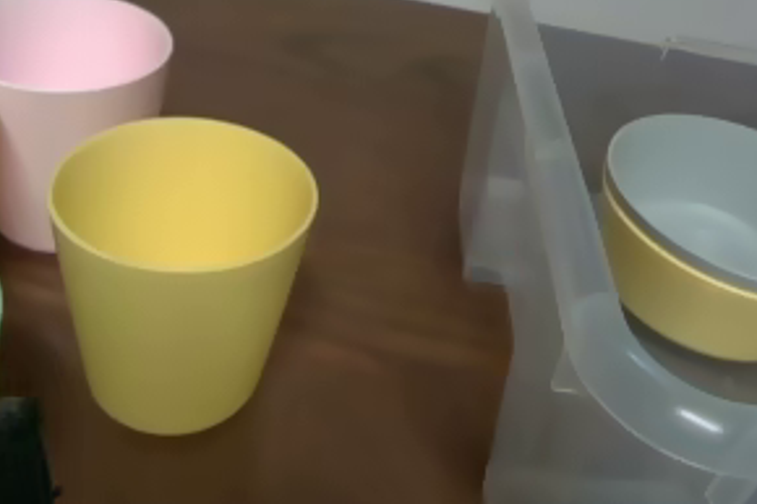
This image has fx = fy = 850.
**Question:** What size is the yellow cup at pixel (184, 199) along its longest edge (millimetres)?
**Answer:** About 100 mm, I think.

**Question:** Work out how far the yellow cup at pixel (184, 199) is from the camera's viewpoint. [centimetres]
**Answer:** Somewhere near 29.2 cm.

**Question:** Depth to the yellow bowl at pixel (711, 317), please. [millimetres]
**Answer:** The camera is 325 mm from the yellow bowl at pixel (711, 317).

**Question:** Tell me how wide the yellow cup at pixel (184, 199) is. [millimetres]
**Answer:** It measures about 70 mm.

